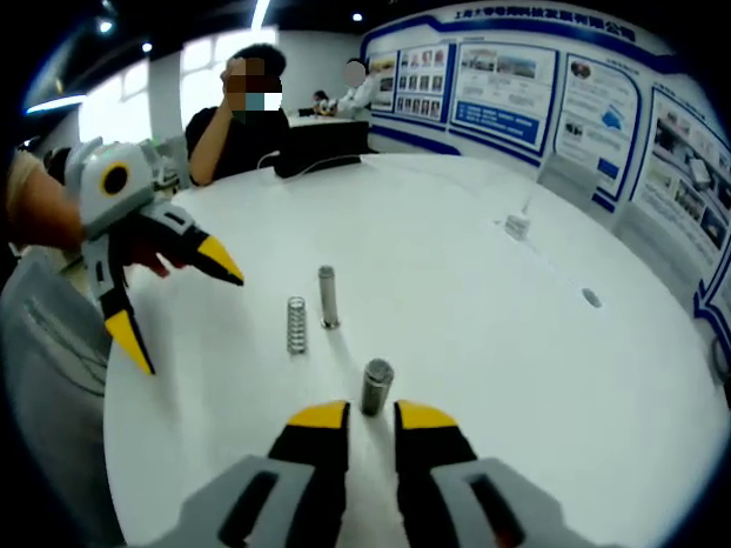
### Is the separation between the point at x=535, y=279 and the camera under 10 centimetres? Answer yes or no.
No.

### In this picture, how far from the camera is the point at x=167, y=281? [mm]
235 millimetres.

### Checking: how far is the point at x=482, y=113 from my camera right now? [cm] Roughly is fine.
191 centimetres.

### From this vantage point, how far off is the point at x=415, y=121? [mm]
2878 millimetres.

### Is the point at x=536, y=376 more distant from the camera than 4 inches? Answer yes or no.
Yes.

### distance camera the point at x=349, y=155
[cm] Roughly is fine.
59 centimetres.

